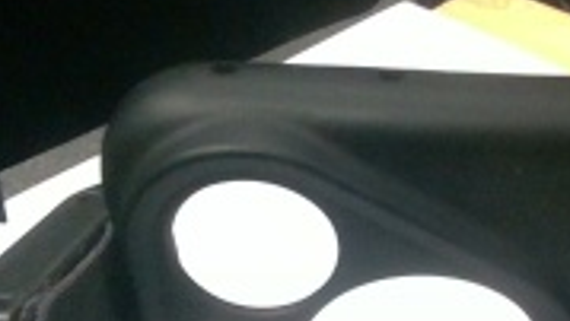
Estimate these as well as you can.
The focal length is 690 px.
Along the viewing axis, the spot at pixel column 218, row 27 lies beyond the spot at pixel column 179, row 116 by 127.6 centimetres.
Measured from the camera, the spot at pixel column 74, row 297 is 7.4 centimetres away.
The camera sees the spot at pixel column 348, row 220 at a depth of 7.2 centimetres.
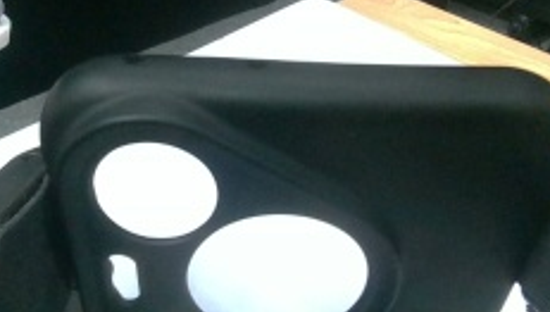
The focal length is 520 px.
Measured from the camera, the spot at pixel column 84, row 82 is 7.1 centimetres away.
The camera sees the spot at pixel column 179, row 63 at a depth of 7.4 centimetres.
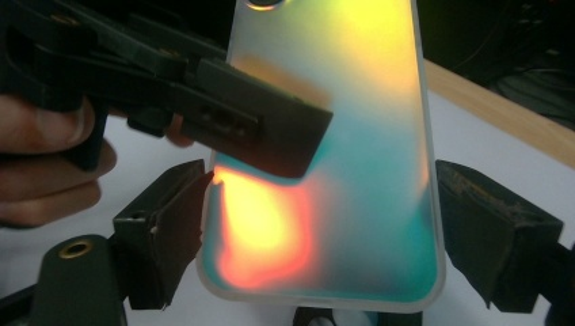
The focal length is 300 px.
Measured from the camera, the spot at pixel column 524, row 147 is 30.4 centimetres away.
The camera sees the spot at pixel column 313, row 40 at a depth of 10.4 centimetres.
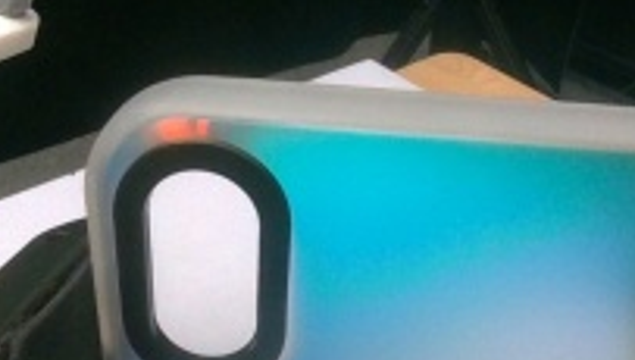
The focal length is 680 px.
Measured from the camera, the spot at pixel column 342, row 54 is 156.0 centimetres away.
The camera sees the spot at pixel column 611, row 117 at a depth of 6.6 centimetres.
